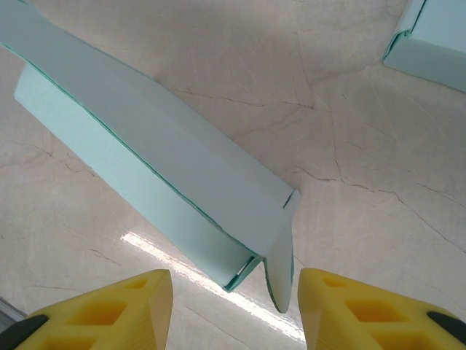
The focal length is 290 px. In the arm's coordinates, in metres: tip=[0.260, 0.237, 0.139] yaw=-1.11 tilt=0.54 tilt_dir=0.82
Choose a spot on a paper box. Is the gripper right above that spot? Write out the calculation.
Paper box: pixel (426, 49)
Where the gripper would land: (246, 263)
Gap right in the image ~ 0.096 m
Gap up in the image ~ 0.109 m
Image right, in the arm's axes = (cos(yaw), sin(yaw)) = (cos(-1.11), sin(-1.11)) = (0.445, -0.896)
Image up, in the arm's axes = (-sin(yaw), cos(yaw)) = (0.896, 0.445)
Move = gap right * image right + gap up * image up = 0.096 * (0.445, -0.896) + 0.109 * (0.896, 0.445) = (0.140, -0.038) m
Goal = tip + move = (0.260, 0.237) + (0.140, -0.038) = (0.400, 0.199) m
Length of the move = sqrt(0.140**2 + (-0.038)**2) = 0.145 m
Lined up (within 0.02 m)? 0.145 >= 0.02, so no
